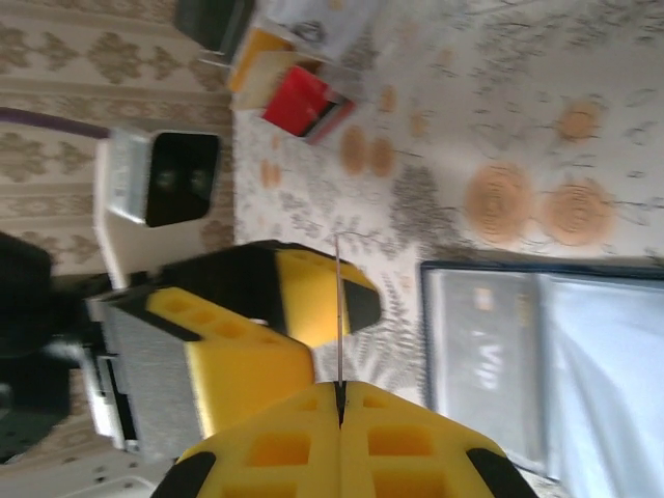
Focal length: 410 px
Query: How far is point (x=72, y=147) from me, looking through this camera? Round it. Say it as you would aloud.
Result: Fifty-nine centimetres
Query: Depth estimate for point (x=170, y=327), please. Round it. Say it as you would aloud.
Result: Thirteen centimetres
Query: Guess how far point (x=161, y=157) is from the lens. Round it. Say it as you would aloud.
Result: Sixteen centimetres
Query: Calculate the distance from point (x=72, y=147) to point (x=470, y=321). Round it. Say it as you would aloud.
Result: Sixty-two centimetres
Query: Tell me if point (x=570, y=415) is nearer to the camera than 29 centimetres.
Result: Yes
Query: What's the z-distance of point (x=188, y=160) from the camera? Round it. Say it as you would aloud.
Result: Eighteen centimetres
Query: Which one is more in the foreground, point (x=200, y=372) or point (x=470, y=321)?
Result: Point (x=200, y=372)
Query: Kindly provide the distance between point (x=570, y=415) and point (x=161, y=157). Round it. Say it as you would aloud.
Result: Twenty centimetres
